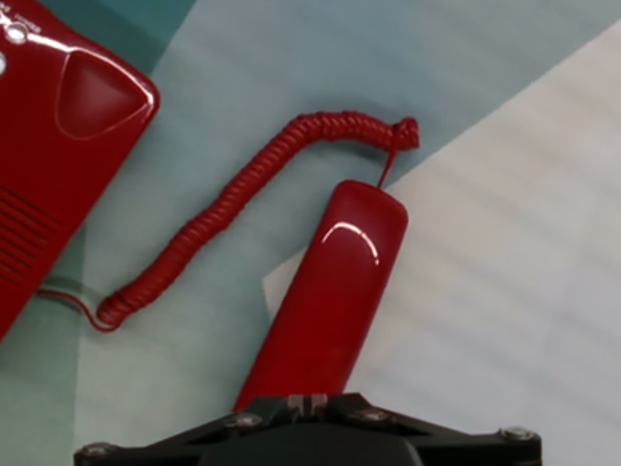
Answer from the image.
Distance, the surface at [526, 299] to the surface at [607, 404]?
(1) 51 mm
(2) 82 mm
2
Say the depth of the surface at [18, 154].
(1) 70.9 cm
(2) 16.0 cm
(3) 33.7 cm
3
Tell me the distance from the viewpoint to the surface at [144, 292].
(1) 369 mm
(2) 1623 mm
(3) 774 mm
1
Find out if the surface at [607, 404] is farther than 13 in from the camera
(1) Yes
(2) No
1
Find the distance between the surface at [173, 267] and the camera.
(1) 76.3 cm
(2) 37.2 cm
2
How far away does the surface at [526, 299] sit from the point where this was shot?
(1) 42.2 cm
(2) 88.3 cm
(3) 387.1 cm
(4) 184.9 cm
1
